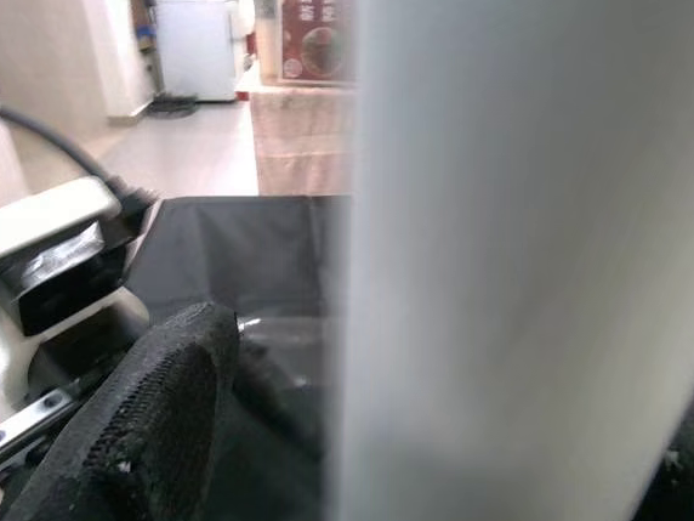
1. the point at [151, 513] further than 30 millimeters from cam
yes
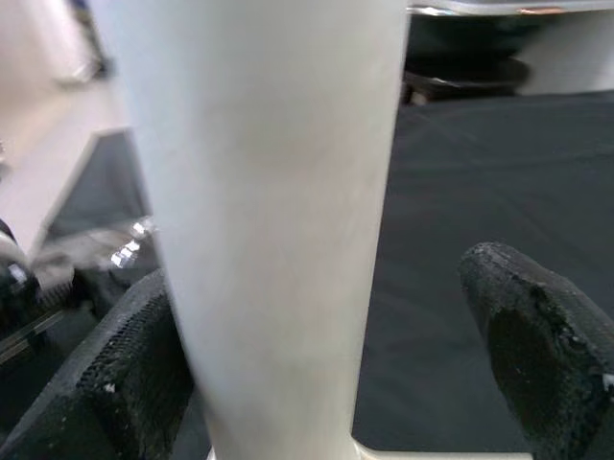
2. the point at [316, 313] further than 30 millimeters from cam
yes
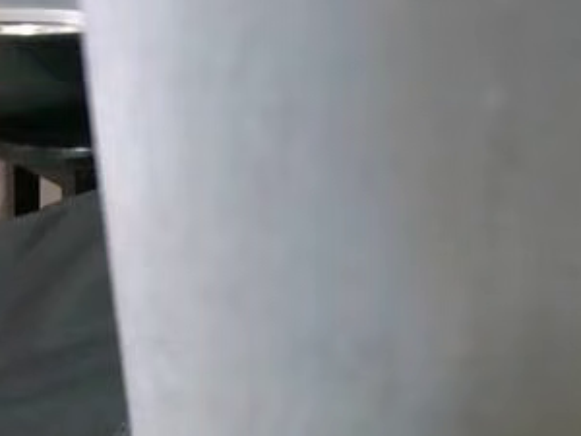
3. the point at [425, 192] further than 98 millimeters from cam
no
